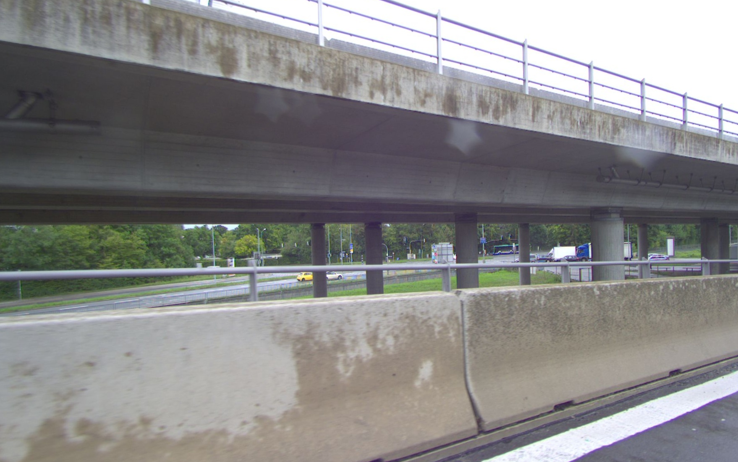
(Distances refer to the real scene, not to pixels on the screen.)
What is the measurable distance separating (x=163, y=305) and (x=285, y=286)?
15926 mm

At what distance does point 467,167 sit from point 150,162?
27.0 ft

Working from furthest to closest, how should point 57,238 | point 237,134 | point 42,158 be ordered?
point 57,238 → point 237,134 → point 42,158

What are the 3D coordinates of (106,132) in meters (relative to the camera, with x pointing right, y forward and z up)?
(-4.73, 7.54, 1.70)

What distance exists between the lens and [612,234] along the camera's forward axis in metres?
16.7

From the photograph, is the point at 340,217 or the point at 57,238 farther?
the point at 57,238

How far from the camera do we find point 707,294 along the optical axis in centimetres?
546

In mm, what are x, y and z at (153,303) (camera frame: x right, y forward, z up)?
(-25784, 49577, -8337)

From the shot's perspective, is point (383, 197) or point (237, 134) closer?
point (237, 134)

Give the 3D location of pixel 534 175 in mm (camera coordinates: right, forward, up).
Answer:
(5476, 13691, 1754)

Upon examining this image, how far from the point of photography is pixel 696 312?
5.31 metres

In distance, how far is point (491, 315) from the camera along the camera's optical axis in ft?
11.2

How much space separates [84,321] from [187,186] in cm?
3915

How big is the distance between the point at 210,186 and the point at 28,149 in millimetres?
2969

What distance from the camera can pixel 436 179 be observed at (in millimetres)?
11678

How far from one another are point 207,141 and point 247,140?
2.66 feet

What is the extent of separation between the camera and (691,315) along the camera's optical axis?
5193 mm

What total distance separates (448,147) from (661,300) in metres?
6.38

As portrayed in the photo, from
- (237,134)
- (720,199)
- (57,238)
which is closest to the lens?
(237,134)

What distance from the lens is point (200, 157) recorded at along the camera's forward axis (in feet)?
27.6

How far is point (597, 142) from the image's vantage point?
383 inches

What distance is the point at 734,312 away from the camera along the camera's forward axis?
5.94m

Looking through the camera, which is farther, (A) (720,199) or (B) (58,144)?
(A) (720,199)
